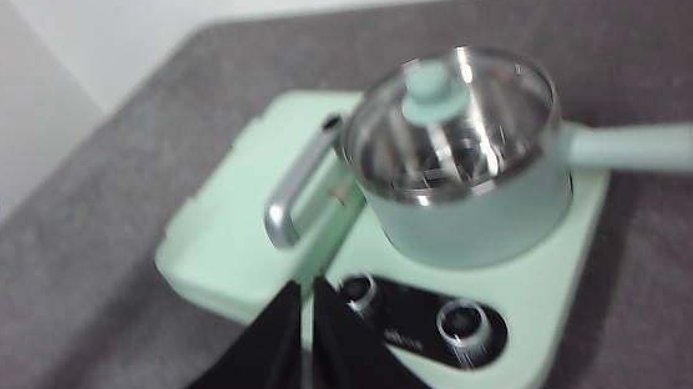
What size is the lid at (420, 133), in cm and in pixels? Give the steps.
Actual size ~ 15.3 cm
Opposite edges: (344, 156), (555, 95)
Size in the image = sqrt((555 - 344)**2 + (156 - 95)**2) = 220 px
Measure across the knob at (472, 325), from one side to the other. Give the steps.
Actual size ~ 3.2 cm
Opposite edges: (447, 343), (487, 316)
Size in the image = sqrt((487 - 447)**2 + (343 - 316)**2) = 48 px
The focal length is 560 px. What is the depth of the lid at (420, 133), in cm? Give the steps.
Distance from the camera = focal length * actual size / size in the image = 560 * 15.3 / 220 = 38.9 cm
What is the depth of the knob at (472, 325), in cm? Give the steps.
Distance from the camera = focal length * actual size / size in the image = 560 * 3.2 / 48 = 37.3 cm
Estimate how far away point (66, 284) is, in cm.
70.8
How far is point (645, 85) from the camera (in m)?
0.547
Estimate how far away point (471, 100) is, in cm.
43.1
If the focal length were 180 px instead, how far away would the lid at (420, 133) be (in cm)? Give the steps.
Distance from the camera = focal length * actual size / size in the image = 180 * 15.3 / 220 = 12.5 cm
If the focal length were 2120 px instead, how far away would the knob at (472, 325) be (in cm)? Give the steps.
Distance from the camera = focal length * actual size / size in the image = 2120 * 3.2 / 48 = 141.3 cm
